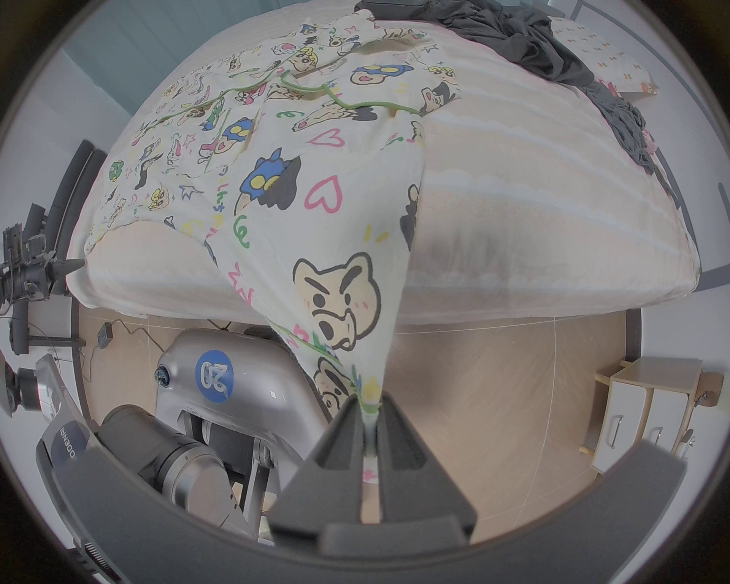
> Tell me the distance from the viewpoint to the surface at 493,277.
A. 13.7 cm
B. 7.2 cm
A. 13.7 cm
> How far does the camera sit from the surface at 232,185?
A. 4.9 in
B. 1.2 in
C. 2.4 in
A. 4.9 in
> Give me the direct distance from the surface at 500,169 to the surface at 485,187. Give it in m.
0.029 m
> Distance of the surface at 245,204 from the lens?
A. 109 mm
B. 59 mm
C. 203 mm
A. 109 mm
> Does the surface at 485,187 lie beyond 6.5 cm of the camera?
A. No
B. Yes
B. Yes
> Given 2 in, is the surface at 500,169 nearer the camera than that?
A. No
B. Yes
A. No
